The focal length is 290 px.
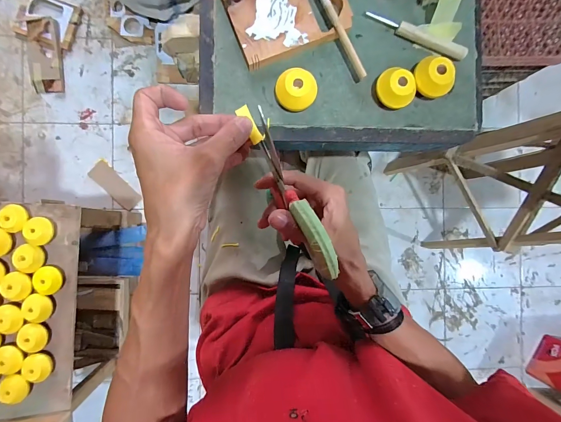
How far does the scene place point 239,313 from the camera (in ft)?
1.381

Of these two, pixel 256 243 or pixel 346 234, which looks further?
pixel 256 243

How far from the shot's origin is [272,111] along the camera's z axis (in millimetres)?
367

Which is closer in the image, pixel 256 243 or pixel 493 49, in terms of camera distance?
pixel 256 243

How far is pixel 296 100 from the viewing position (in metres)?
0.346

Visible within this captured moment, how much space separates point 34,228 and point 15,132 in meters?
0.749

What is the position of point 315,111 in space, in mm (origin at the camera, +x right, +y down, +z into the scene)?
(42, -124, 370)

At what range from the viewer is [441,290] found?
107.7 centimetres

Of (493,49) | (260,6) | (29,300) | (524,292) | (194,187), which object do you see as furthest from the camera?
(524,292)

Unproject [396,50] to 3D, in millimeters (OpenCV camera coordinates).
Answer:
(147, -203, 387)

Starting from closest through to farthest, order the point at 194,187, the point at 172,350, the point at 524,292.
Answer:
the point at 194,187, the point at 172,350, the point at 524,292

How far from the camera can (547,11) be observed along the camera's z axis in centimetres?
83.2

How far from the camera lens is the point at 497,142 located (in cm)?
64.8

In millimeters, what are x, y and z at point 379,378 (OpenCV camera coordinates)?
(90, 153, 264)

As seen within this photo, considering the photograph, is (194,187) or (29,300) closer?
(194,187)

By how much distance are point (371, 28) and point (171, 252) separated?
0.374 m

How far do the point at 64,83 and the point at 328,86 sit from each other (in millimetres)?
1029

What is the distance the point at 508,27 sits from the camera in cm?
80.4

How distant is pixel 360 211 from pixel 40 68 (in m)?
1.138

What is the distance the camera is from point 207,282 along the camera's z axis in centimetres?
45.9

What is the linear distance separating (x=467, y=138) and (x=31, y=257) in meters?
0.700

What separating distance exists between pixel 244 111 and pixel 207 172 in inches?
2.80

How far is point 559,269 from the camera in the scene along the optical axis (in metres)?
1.124
